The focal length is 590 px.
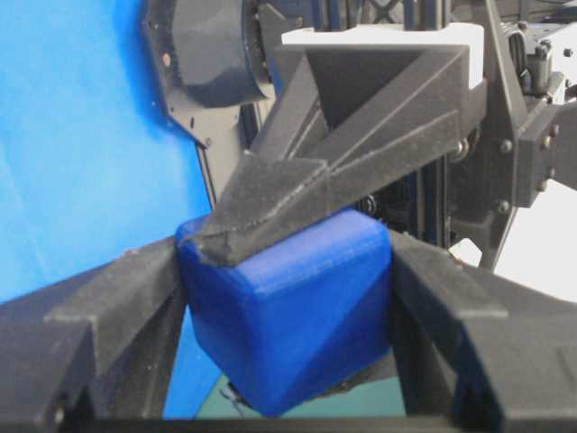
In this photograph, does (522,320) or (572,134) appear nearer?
(522,320)

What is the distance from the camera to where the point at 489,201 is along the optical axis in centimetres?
21.1

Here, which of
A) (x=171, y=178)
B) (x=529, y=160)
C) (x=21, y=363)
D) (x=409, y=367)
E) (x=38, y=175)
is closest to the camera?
(x=21, y=363)

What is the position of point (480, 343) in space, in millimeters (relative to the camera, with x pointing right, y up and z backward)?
(26, -16, -79)

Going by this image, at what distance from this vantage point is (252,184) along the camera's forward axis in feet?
0.435

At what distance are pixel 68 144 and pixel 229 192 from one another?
1.112 ft

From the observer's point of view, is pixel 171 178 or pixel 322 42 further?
pixel 171 178

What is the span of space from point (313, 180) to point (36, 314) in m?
0.063

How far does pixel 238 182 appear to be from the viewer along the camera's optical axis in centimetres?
13.5

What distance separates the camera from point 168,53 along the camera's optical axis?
52.3 centimetres

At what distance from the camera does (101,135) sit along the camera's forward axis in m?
0.468

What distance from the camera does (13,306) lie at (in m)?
0.092

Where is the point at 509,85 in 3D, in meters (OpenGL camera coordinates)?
(0.075, 0.046, -0.196)

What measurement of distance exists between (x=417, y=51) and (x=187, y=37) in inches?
15.78

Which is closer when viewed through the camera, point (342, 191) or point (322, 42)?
point (342, 191)

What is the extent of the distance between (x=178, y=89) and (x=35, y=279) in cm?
22.3

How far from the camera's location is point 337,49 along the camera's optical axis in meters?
0.174

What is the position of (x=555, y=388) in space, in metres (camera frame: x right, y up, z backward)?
(0.032, -0.019, -0.068)

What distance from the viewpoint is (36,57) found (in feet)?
1.313

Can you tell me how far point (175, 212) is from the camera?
576mm

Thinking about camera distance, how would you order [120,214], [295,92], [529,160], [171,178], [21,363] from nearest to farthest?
[21,363] → [295,92] → [529,160] → [120,214] → [171,178]

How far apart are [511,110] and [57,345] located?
0.547 feet

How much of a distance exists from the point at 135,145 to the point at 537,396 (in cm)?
48.1
